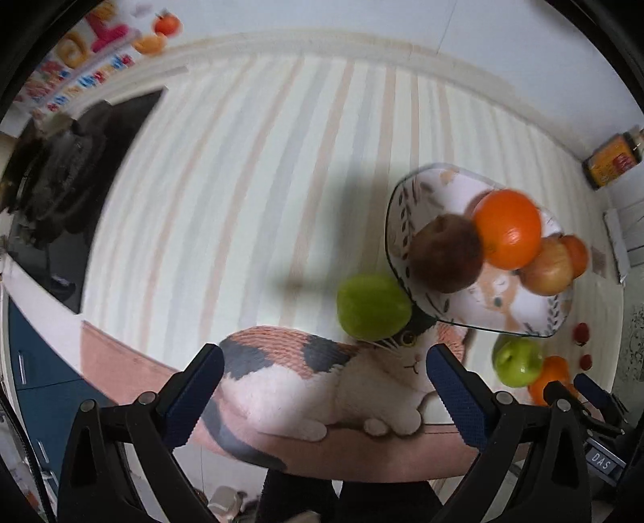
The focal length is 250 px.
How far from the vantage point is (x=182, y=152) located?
0.821ft

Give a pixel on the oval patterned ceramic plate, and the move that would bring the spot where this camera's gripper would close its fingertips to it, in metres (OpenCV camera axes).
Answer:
(397, 213), offset (0.066, -0.089, 0.081)

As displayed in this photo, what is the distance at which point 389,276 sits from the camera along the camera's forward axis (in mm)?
226

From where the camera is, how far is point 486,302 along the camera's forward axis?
211mm

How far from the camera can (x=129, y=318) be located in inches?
8.68

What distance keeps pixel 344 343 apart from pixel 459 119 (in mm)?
329

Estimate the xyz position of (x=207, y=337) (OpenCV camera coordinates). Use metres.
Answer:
(-0.115, 0.063, 0.218)

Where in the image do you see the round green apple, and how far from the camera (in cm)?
(373, 307), 17.4 cm

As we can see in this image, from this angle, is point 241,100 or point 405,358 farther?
point 241,100

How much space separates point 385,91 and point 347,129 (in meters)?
0.100

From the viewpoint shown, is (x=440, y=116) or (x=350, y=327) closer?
(x=350, y=327)

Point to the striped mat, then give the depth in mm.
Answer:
[322, 386], 211 mm

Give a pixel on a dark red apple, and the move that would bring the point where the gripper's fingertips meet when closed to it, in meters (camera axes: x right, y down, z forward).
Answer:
(445, 253), offset (0.088, -0.049, 0.032)

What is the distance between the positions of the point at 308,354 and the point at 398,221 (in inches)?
5.72

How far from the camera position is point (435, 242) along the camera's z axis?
0.556 feet

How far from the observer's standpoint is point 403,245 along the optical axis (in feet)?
0.703

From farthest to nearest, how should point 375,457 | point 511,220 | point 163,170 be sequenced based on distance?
point 163,170 > point 375,457 > point 511,220

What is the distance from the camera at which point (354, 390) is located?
8.27 inches

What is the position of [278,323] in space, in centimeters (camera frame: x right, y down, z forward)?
(-4.1, 4.6, 22.0)

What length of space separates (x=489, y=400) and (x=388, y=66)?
422 mm

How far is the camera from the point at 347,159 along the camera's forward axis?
0.245m
